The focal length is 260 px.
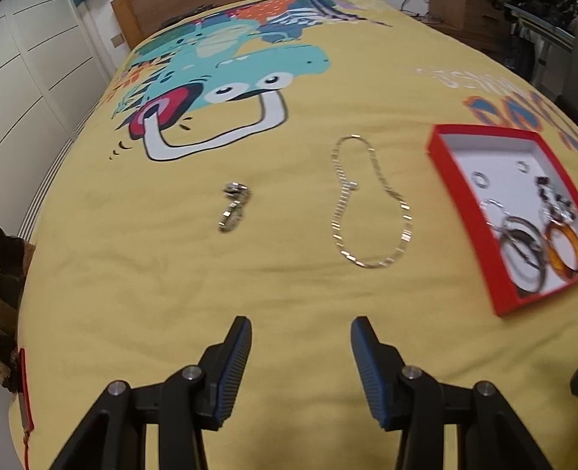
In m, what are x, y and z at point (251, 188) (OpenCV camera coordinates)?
(-0.042, -0.052, 0.286)

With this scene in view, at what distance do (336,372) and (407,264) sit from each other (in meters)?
0.109

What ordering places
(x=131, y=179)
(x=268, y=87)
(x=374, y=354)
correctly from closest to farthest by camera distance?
(x=374, y=354) < (x=131, y=179) < (x=268, y=87)

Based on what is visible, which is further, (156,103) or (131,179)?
(156,103)

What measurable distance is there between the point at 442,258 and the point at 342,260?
93 millimetres

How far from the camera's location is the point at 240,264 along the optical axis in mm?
242

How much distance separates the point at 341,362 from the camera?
0.597 feet

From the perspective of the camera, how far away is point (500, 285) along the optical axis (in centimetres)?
16.3

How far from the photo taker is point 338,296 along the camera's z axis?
8.22 inches

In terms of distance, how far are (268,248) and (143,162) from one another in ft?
0.942

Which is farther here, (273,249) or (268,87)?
(268,87)

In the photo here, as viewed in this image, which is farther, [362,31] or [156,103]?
[362,31]

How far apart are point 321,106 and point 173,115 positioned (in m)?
0.280

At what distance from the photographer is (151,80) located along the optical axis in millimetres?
630

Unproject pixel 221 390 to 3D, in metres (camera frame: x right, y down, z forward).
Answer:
(-0.022, 0.049, 0.071)

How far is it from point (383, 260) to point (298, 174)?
13.2 centimetres

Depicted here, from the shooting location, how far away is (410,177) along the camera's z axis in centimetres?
25.5

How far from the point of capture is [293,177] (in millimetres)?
282

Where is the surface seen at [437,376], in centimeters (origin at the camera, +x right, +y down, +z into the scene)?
(11.5, 10.8, 15.7)

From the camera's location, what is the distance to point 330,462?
142mm

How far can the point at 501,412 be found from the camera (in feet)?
0.145

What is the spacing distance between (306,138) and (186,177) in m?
0.162

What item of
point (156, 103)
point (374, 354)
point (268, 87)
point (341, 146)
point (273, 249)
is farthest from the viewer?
point (156, 103)
